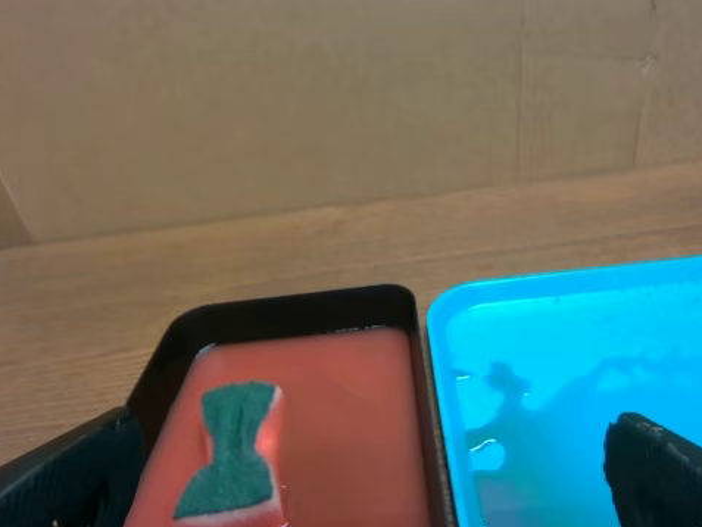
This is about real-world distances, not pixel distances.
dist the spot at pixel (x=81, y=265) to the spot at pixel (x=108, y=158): 14.2 cm
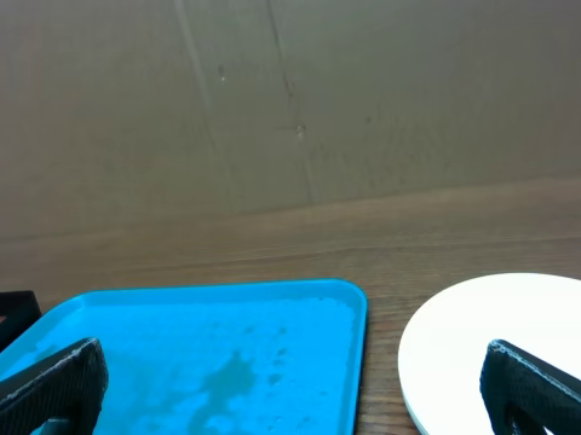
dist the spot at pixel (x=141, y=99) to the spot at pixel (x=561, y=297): 64.3 cm
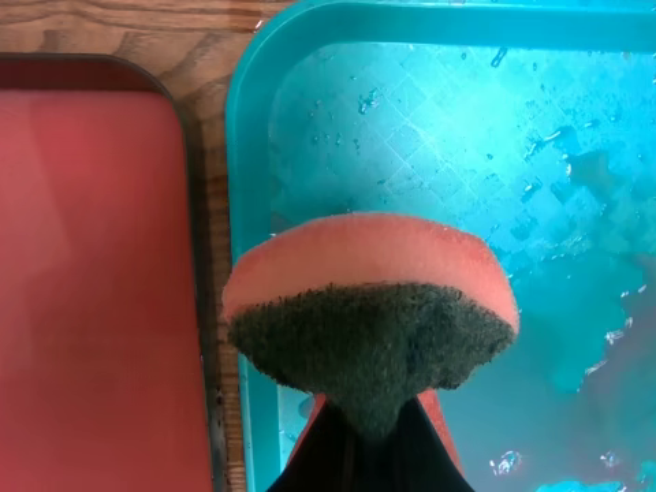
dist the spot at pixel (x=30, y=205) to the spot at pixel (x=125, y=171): 4.3 cm
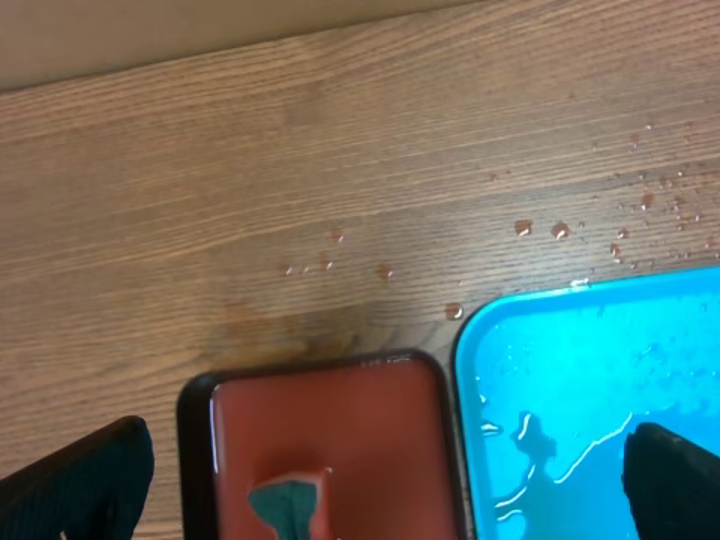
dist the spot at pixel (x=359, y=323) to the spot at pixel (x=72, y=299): 24.2 cm
